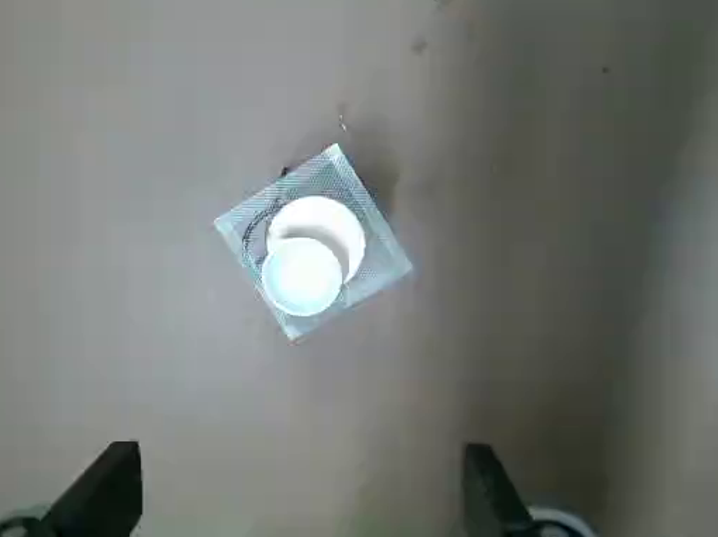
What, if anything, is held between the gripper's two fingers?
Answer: The gripper isn't holding anything.
Am I supposed to move up or down in my camera frame to point at the little square stand at (378, 267)?
Answer: Up
remaining end effector advance to the spot at (309, 253) in m? Round it.
Answer: Roughly 0.30 meters
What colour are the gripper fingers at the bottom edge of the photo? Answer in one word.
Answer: Black
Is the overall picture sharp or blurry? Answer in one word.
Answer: Blurry
How far does the little square stand at (378, 267) sit to either side of the jaws in m? Round it.
Answer: 0.04 meters to the right
